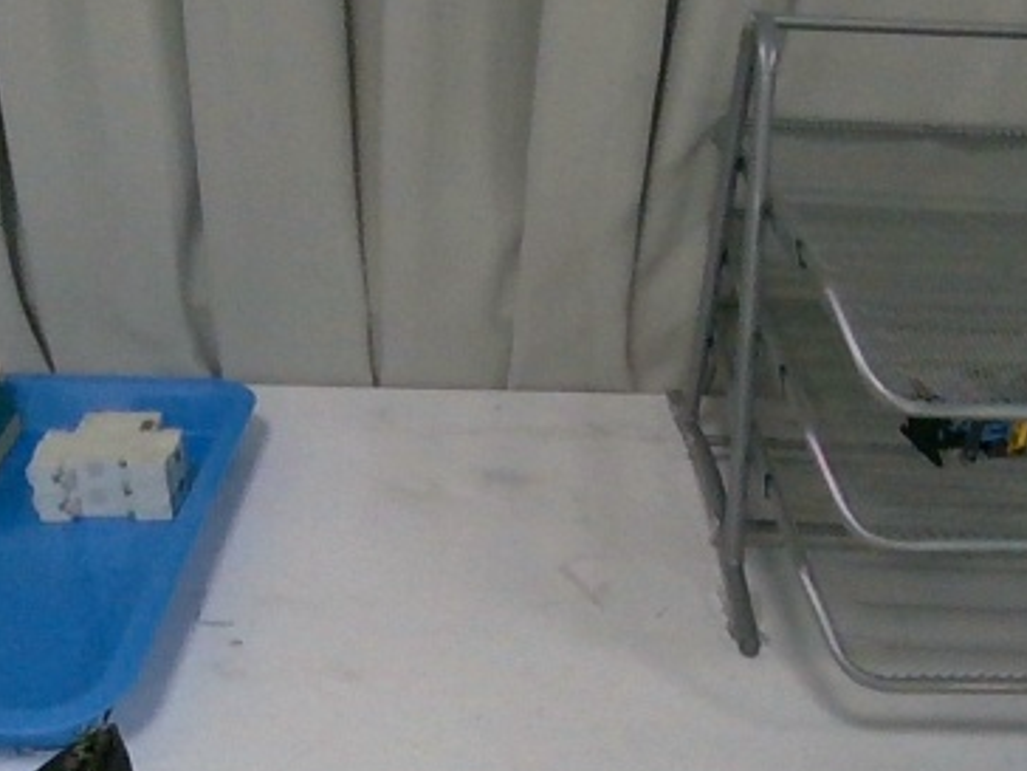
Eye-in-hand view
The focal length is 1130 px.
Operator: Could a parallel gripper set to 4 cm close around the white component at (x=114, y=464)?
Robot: no
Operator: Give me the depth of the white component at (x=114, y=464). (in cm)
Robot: 59 cm
